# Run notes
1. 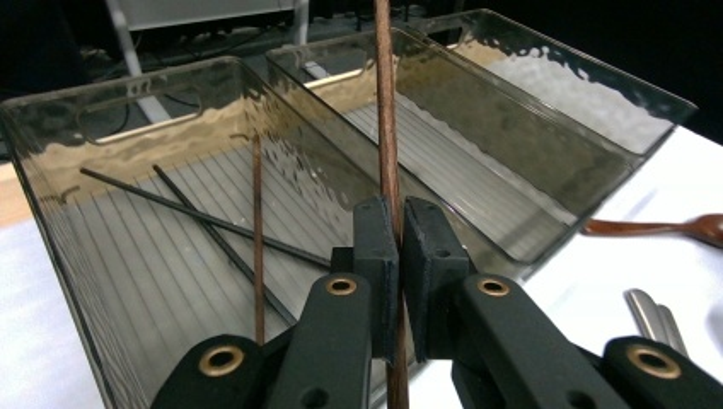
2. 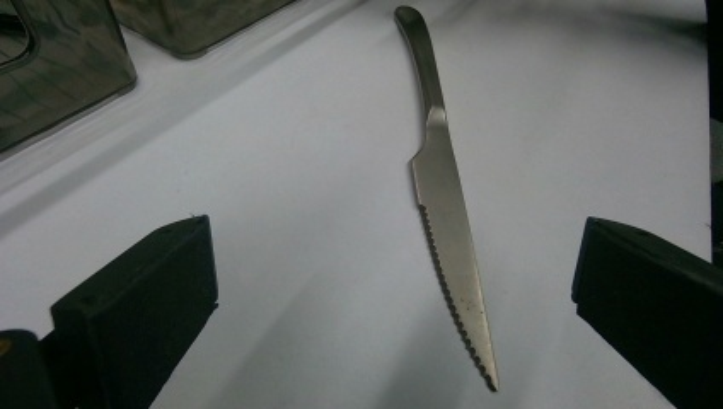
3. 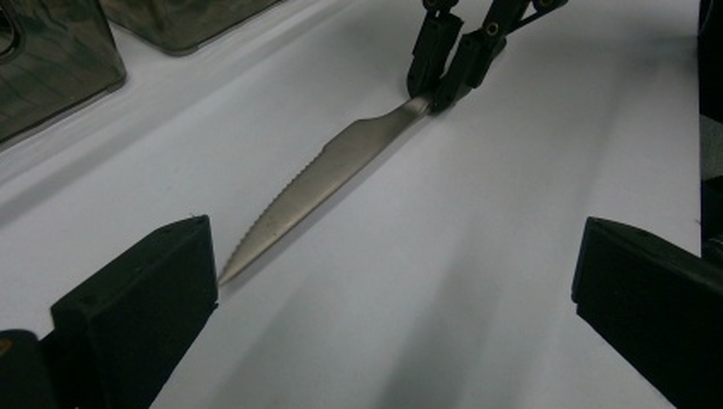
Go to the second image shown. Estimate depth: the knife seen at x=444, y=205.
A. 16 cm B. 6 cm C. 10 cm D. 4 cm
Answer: A
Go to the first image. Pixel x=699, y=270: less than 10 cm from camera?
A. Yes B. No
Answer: B
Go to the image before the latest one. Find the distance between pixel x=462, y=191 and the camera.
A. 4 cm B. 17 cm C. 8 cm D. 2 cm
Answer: B
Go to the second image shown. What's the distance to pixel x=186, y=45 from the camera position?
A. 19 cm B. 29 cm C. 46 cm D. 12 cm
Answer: A
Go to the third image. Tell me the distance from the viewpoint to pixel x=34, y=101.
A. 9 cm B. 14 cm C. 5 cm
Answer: B
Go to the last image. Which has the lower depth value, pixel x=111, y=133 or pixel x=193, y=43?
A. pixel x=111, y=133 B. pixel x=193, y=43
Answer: A
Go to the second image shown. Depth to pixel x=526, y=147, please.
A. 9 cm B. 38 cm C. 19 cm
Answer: C
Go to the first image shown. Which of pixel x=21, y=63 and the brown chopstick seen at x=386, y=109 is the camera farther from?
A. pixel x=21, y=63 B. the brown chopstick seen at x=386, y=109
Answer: A
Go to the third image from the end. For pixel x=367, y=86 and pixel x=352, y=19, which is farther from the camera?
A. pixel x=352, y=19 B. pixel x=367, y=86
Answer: A
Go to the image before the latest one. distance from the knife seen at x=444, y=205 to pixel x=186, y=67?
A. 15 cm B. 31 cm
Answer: A
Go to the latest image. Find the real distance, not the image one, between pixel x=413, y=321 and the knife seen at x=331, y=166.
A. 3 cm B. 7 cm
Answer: B
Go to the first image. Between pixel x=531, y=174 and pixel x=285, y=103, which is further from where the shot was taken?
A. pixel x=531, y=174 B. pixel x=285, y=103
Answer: A
